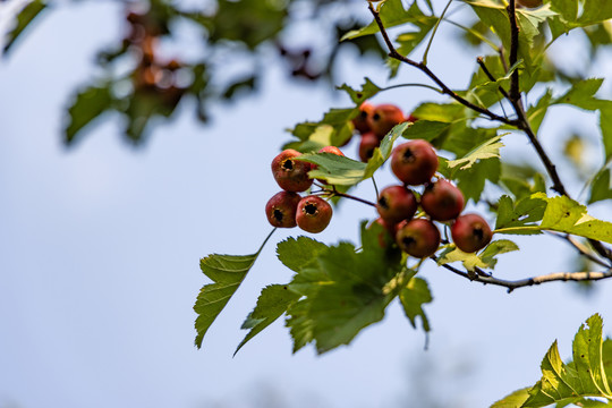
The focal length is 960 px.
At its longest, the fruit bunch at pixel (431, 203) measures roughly 37 mm.
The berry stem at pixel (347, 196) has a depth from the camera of 315 mm.
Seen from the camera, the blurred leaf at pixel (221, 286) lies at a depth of 333 mm.
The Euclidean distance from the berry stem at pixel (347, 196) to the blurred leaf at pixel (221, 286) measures 56 mm.
